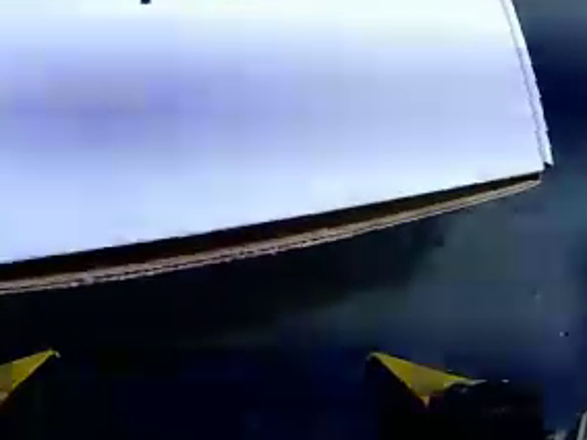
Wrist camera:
Q1. In this image, is pixel (573, 376) over 30 centimetres away from the camera?
A1. Nope.

Q2. Estimate depth: pixel (413, 52). Report lengths in centimeters. Round it. Don't use digits.
A2. Ten centimetres.

Q3. Give me the range from the camera to pixel (110, 216). Report lengths in centimeters. Round it. Don't use digits.
A3. Eight centimetres.

Q4. Of pixel (245, 173) and pixel (328, 287), which lies nearer to the camera?
A4. Pixel (245, 173).

Q5. distance camera pixel (189, 44)
Report lengths in centimeters. Round it. Don't use digits.
A5. Eight centimetres.

